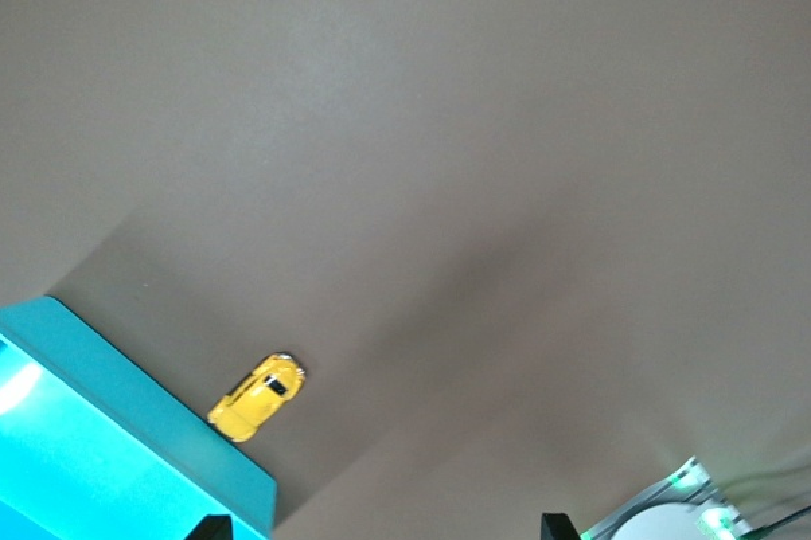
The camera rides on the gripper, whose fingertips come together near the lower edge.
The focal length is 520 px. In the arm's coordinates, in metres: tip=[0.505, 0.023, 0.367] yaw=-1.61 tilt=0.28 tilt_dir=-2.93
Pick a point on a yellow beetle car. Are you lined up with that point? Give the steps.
Yellow beetle car: pixel (257, 396)
Going straight down, the gripper lands at: (382, 258)
Gap right in the picture ≈ -0.131 m
Gap up in the picture ≈ -0.128 m
Picture right, in the arm's axes = (cos(yaw), sin(yaw)) = (cos(-1.61), sin(-1.61)) = (-0.039, -0.999)
Picture up, in the arm's axes = (-sin(yaw), cos(yaw)) = (0.999, -0.039)
Move = gap right × picture right + gap up × picture up = -0.131 × (-0.039, -0.999) + (-0.128) × (0.999, -0.039) = (-0.123, 0.136) m
New position = tip + move = (0.505, 0.023) + (-0.123, 0.136) = (0.382, 0.159) m
Length of the move = √((-0.123)² + 0.136²) = 0.183 m
Lined up (within 0.02 m)? 0.183 ≥ 0.02, so no
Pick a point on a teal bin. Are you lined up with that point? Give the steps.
Teal bin: pixel (108, 391)
Going straight down, the gripper lands at: (382, 258)
Gap right in the picture ≈ -0.245 m
Gap up in the picture ≈ -0.090 m
Picture right, in the arm's axes = (cos(yaw), sin(yaw)) = (cos(-1.61), sin(-1.61)) = (-0.039, -0.999)
Picture up, in the arm's axes = (-sin(yaw), cos(yaw)) = (0.999, -0.039)
Move = gap right × picture right + gap up × picture up = -0.245 × (-0.039, -0.999) + (-0.090) × (0.999, -0.039) = (-0.080, 0.248) m
New position = tip + move = (0.505, 0.023) + (-0.080, 0.248) = (0.425, 0.271) m
Length of the move = √((-0.080)² + 0.248²) = 0.261 m
Lined up (within 0.02 m)? 0.261 ≥ 0.02, so no
